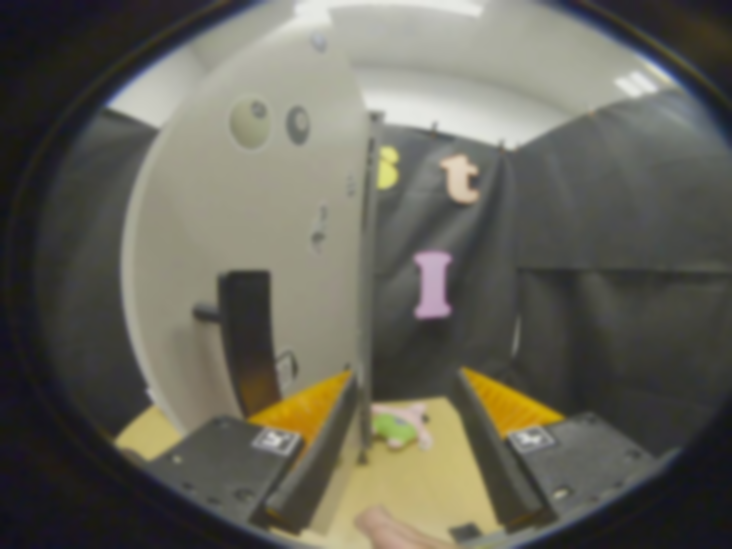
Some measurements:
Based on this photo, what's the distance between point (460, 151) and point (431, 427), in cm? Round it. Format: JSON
{"value_cm": 129}
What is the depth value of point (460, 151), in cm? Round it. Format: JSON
{"value_cm": 94}
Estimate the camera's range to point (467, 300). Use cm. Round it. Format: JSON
{"value_cm": 93}
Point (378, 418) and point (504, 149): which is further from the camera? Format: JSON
{"value": "point (504, 149)"}
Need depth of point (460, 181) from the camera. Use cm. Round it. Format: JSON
{"value_cm": 93}
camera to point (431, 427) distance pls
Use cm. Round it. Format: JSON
{"value_cm": 62}
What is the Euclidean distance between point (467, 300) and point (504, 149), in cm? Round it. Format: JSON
{"value_cm": 89}
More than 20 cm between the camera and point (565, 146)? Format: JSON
{"value": true}
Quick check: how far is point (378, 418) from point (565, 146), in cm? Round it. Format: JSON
{"value_cm": 127}
